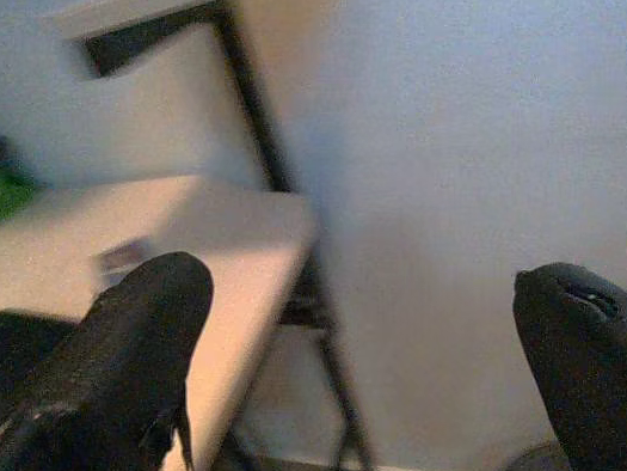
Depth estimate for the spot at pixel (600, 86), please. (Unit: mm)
359
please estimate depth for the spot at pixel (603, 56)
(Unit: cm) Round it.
35
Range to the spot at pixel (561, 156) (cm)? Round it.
40
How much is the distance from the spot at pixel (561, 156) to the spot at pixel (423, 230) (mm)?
142
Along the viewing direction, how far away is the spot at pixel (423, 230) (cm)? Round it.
49
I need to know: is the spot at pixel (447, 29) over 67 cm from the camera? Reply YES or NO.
NO
